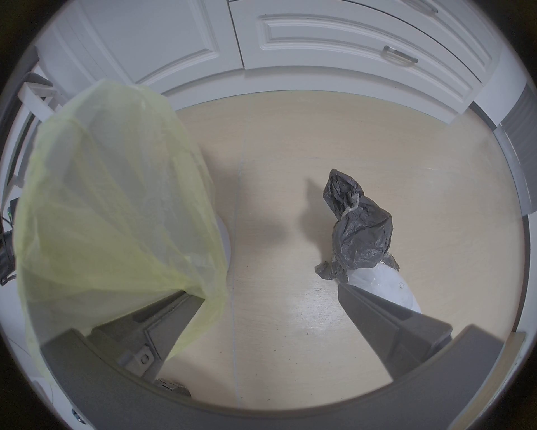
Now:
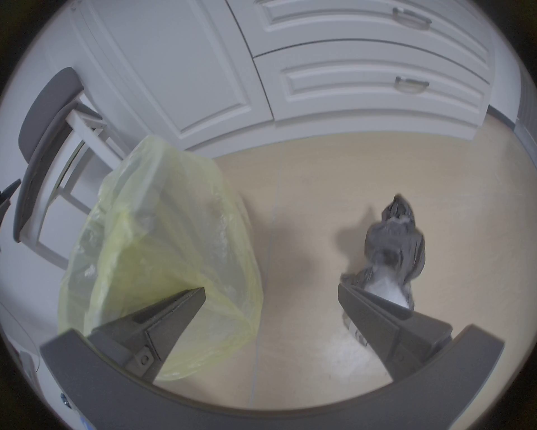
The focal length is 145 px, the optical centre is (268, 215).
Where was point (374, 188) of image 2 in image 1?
[346, 148]
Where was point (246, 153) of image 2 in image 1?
[210, 105]
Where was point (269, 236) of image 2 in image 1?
[235, 193]
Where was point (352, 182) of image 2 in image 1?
[324, 140]
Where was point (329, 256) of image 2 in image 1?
[299, 213]
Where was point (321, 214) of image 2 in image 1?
[291, 170]
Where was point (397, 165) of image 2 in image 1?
[371, 129]
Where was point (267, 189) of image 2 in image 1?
[233, 143]
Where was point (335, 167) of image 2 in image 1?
[307, 123]
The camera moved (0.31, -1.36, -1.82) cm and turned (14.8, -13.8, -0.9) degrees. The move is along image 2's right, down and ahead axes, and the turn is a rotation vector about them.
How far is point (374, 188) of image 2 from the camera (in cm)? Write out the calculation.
Same point in image 1: (346, 148)
Lens distortion: too large to triangulate
Estimated depth ≈ 27.1 cm
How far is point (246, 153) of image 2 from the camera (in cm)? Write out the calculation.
Same point in image 1: (210, 105)
Lens distortion: too large to triangulate
Estimated depth ≈ 48.5 cm
